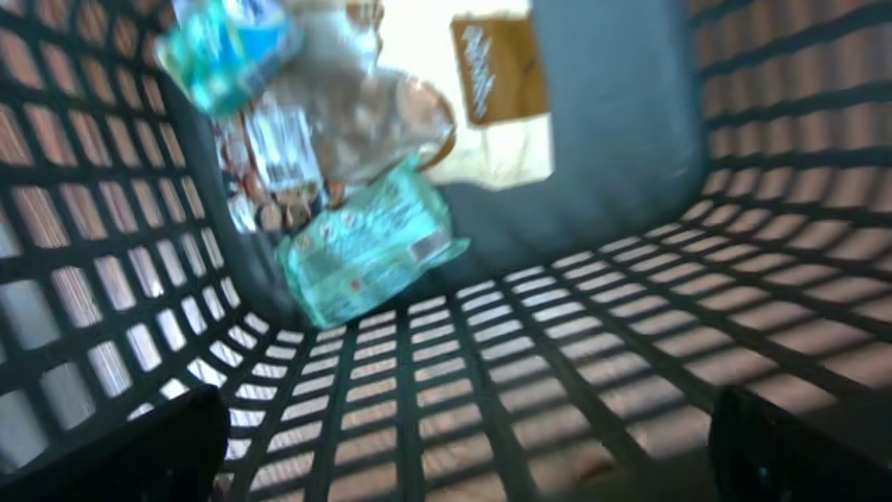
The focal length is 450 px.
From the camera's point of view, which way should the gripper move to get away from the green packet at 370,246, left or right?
Right.
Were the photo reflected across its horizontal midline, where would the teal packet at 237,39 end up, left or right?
Left.
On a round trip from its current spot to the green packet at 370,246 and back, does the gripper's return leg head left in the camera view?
No.
